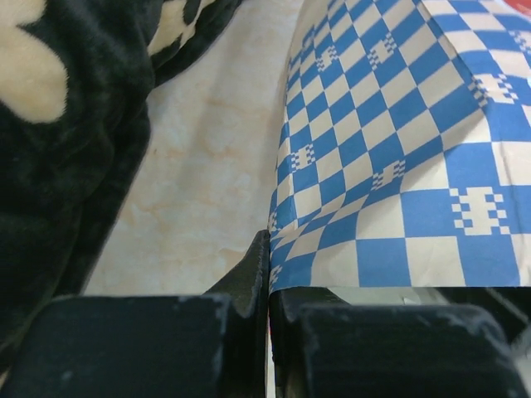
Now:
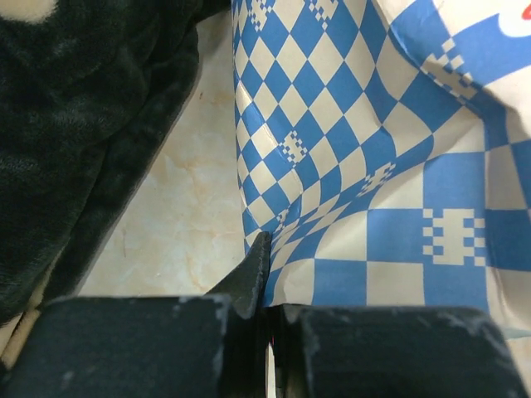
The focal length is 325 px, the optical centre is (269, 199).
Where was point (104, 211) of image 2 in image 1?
[86, 256]
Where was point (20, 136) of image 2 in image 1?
[37, 202]
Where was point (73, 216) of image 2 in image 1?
[64, 263]
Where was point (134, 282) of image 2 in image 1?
hidden
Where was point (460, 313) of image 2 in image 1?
on the gripper
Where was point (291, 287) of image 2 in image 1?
moved
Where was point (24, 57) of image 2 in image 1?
[42, 146]
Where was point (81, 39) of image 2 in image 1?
[78, 127]
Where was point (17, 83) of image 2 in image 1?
[36, 164]
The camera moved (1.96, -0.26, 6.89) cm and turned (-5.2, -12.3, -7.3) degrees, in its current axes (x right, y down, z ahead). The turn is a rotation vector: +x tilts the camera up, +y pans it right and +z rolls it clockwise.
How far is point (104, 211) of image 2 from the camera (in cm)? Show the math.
Same point in image 1: (86, 256)
Lens distortion: small
Corrected for the turn = (86, 256) rotated by (5.2, 12.3, 7.3) degrees = (167, 205)
Parallax in x = 167 − 104 = 63 px
Pixels from centre = 167 − 269 = -102 px
Depth = (focal length × move right − pixels from centre × move ahead) / parallax = (325 × 1.96 − (-102) × 6.89) / 63 = (637 − (-702.78)) / 63 = 1339.78 / 63 = 21.3 cm
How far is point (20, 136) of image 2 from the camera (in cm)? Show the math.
Same point in image 1: (37, 202)
Lens distortion: small
Corrected for the turn = (37, 202) rotated by (5.2, 12.3, 7.3) degrees = (131, 152)
Parallax in x = 131 − 20 = 111 px
Pixels from centre = 131 − 269 = -138 px
Depth = (focal length × move right − pixels from centre × move ahead) / parallax = (325 × 1.96 − (-138) × 6.89) / 111 = (637 − (-950.82)) / 111 = 1587.82 / 111 = 14.3 cm
